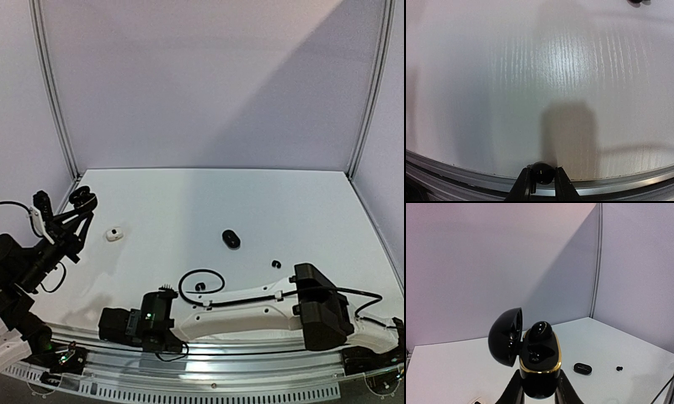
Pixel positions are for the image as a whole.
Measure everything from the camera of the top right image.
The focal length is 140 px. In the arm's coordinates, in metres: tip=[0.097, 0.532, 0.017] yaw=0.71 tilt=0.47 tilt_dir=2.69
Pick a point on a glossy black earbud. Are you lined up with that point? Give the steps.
Glossy black earbud: pixel (542, 172)
Where the gripper would land: (542, 173)
Offset right in the picture ~ 0.002 m
Offset up in the picture ~ 0.005 m
Picture right, in the arm's axes = (cos(yaw), sin(yaw)) = (cos(0.71), sin(0.71)) = (0.758, 0.652)
Picture up, in the arm's axes = (-sin(yaw), cos(yaw)) = (-0.652, 0.758)
Move = offset right * picture right + offset up * picture up = 0.002 * (0.758, 0.652) + 0.005 * (-0.652, 0.758) = (-0.002, 0.005) m
New position = tip + move = (0.097, 0.532) + (-0.002, 0.005) = (0.095, 0.537) m
Distance to move = sqrt((-0.002)**2 + 0.005**2) = 0.005 m
Lined up (within 0.02 m)? 0.005 < 0.02, so yes
